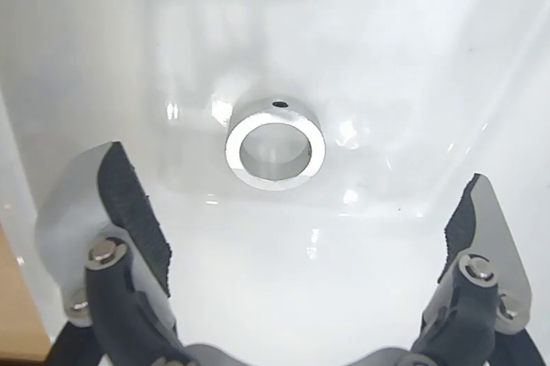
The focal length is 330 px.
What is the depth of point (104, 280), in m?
0.075
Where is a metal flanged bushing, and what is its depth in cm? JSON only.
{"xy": [274, 140], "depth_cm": 17.3}
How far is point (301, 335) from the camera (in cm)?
31.0
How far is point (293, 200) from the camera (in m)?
0.206
